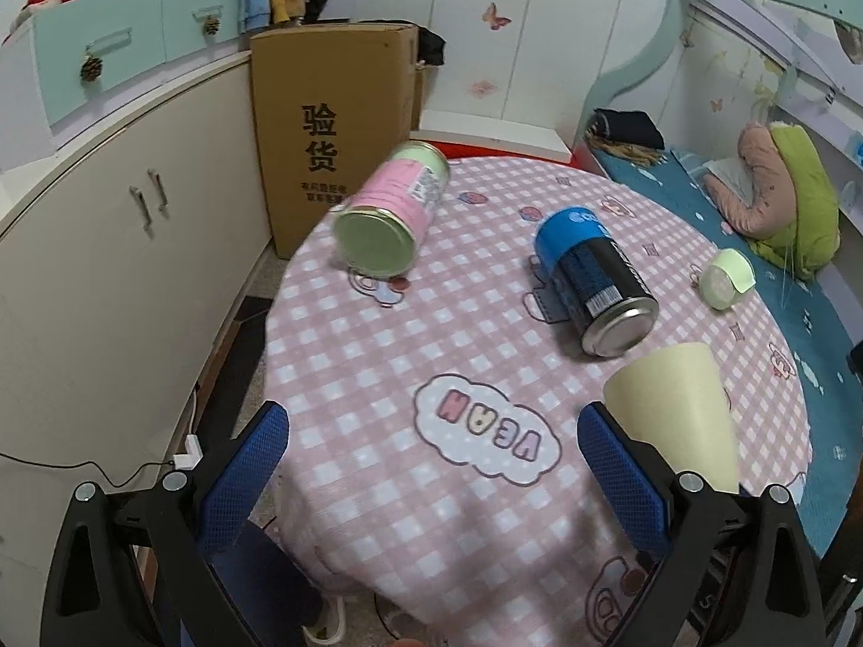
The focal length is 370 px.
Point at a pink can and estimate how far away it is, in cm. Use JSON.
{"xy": [380, 228], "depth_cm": 25.8}
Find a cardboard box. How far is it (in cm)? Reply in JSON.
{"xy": [335, 88], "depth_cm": 85.1}
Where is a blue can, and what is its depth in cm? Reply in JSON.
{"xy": [612, 308], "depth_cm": 22.0}
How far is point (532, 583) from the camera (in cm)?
14.8
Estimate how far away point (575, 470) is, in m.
0.198
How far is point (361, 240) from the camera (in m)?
0.269
